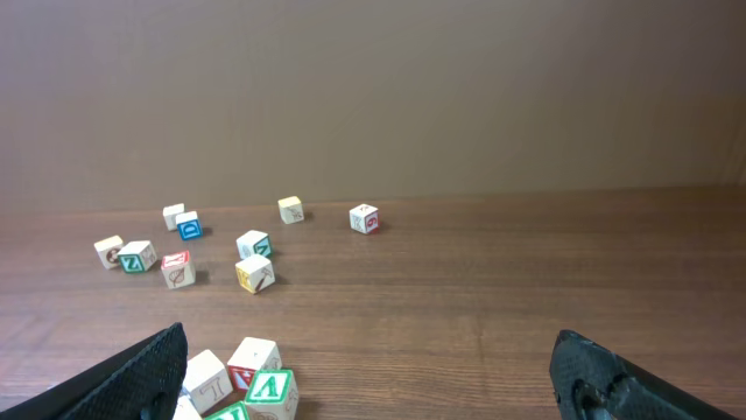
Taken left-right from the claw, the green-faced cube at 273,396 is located 0.07 meters to the left.
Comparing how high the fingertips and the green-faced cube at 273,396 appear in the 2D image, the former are higher.
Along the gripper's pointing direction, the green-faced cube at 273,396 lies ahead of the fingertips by 0.12 meters.
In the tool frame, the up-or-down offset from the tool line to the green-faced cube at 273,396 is 0.16 meters down.
